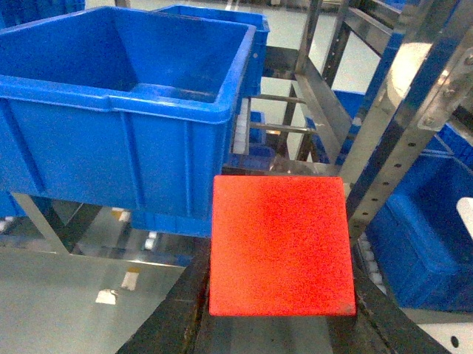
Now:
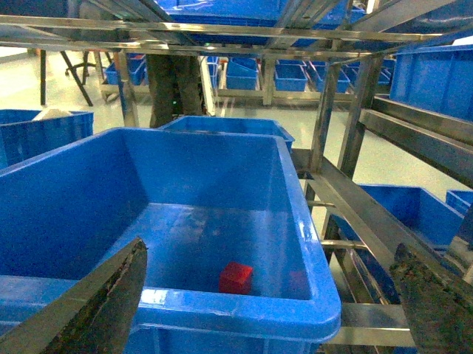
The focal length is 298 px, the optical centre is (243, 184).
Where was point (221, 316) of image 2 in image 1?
[159, 104]
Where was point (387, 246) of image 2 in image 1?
[335, 131]
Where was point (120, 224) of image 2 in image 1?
hidden
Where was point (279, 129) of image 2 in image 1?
[263, 22]
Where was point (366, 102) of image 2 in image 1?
[354, 1]
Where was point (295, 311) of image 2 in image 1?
[205, 107]
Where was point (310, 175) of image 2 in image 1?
[294, 75]
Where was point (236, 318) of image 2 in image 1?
[168, 106]
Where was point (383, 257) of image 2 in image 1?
[328, 139]
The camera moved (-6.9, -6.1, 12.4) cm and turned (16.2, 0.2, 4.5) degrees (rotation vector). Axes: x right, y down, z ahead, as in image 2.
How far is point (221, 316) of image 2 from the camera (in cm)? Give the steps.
Match in image 1: (159, 104)
Lens distortion: small
Corrected for the turn = (159, 104) rotated by (-16.2, -0.2, -4.5) degrees = (158, 197)
Disparity in y = 197 - 316 = -119 px
Pixels from centre = 197 - 184 = 13 px
Depth = (focal length × move down - pixels from centre × move ahead) / disparity = (298 × (-6.1) - 13 × 12.4) / (-119) = (-1817.8 - 161.2) / (-119) = -1979 / (-119) = 16.6 cm
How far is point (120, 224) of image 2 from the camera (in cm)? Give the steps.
Match in image 1: hidden, so can't triangulate
Estimated depth ≈ 57.0 cm
